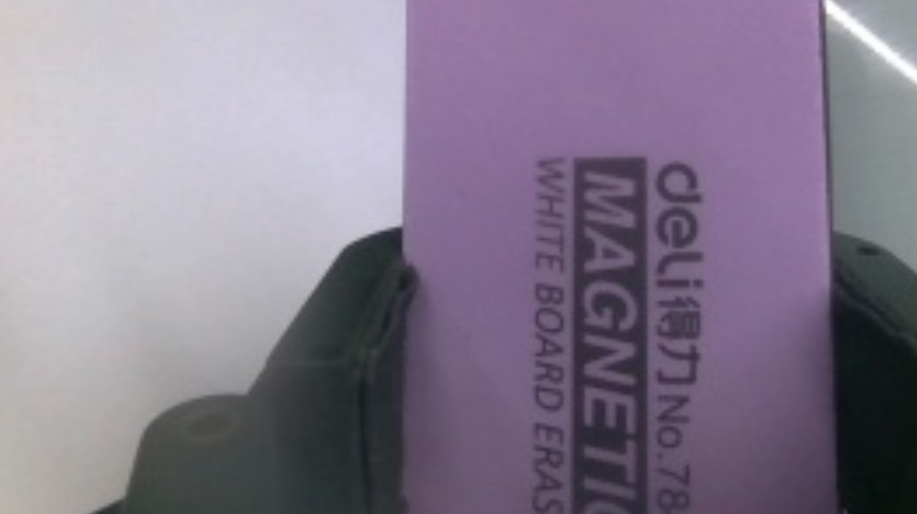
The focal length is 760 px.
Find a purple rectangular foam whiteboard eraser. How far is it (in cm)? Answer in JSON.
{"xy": [624, 494], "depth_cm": 8.4}
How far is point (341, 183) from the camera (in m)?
0.336
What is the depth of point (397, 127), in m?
0.380
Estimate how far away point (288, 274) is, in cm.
28.9
